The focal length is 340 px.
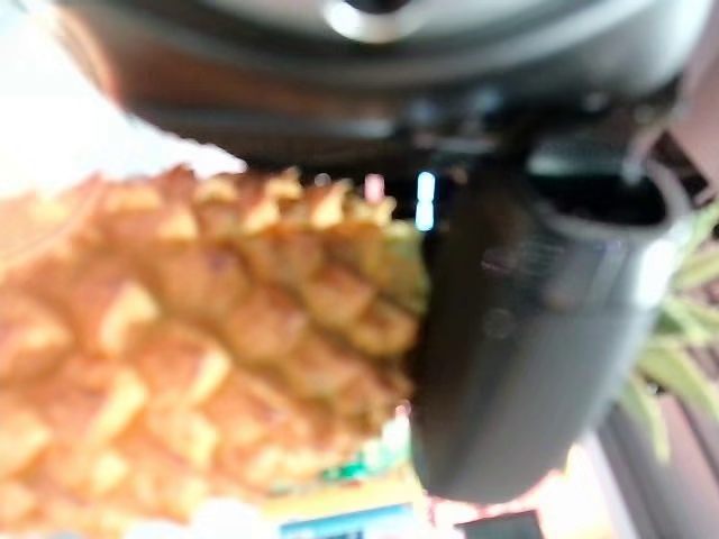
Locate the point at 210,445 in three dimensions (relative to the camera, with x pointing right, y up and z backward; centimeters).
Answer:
(-3.6, -3.5, -7.4)

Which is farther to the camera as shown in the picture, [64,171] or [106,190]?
[64,171]

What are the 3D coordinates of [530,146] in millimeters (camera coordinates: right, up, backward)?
(25, 22, -55)

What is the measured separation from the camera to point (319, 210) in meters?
0.08

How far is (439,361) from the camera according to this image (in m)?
0.07

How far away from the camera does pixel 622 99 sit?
5.2 cm

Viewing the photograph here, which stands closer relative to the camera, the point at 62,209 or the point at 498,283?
the point at 498,283

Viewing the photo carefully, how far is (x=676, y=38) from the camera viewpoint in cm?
4.4

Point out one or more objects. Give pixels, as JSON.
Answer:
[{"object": "orange rind", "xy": [201, 337]}]

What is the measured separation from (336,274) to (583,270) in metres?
0.05

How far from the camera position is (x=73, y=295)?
7.0cm

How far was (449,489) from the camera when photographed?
73 millimetres

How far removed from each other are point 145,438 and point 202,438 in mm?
11

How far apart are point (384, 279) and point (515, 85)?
42mm

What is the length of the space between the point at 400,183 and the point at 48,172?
9.33 inches

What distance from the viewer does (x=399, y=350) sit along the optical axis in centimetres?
7.4

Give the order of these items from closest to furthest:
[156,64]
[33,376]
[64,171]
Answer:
1. [156,64]
2. [33,376]
3. [64,171]

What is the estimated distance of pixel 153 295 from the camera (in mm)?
72
